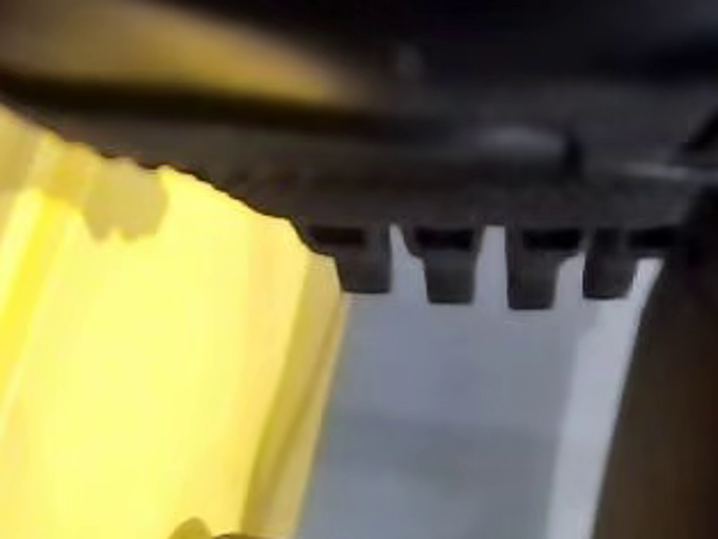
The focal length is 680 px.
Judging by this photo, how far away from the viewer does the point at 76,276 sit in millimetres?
242

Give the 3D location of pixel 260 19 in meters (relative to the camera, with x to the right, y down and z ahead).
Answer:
(-0.006, -0.015, 0.048)

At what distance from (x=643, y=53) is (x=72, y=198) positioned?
0.714ft

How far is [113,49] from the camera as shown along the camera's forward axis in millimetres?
52

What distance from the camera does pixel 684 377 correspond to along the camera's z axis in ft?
0.167

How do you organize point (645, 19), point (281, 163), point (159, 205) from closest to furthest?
point (645, 19)
point (281, 163)
point (159, 205)

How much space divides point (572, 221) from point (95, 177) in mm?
204

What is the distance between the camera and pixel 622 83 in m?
0.045

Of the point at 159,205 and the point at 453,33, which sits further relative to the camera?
the point at 159,205

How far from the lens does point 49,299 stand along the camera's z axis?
0.749 feet

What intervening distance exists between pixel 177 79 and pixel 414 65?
0.016m

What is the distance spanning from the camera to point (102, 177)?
0.827 ft

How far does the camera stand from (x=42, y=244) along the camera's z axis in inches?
8.74

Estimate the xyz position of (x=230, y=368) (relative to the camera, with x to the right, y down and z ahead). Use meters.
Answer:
(-0.072, 0.058, 0.407)

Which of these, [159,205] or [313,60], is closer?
[313,60]

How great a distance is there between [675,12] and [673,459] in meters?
0.033

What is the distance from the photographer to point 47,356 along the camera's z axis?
9.03 inches

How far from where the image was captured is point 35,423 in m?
0.227

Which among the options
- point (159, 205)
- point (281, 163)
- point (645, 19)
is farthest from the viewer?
point (159, 205)

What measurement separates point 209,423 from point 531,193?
0.344 metres

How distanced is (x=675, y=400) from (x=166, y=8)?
0.046 meters

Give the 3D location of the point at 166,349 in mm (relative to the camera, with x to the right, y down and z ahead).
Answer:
(-82, 37, 320)
